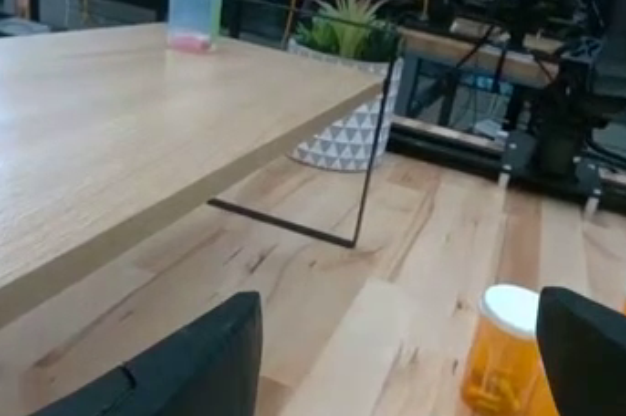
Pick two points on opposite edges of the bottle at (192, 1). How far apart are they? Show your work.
Physical span ~ 3.3 cm
Opposite edges: (171, 0), (220, 3)
Span in the image = sqrt((220 - 171)**2 + (3 - 0)**2) = 49 px
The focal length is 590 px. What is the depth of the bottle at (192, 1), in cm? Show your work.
Depth = focal length * physical span / span in the image = 590 * 3.3 / 49 = 39.7 cm
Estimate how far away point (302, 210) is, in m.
0.558
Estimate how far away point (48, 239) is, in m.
0.156
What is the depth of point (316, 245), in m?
0.502
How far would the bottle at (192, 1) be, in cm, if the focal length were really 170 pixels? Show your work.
Depth = focal length * physical span / span in the image = 170 * 3.3 / 49 = 11.4 cm
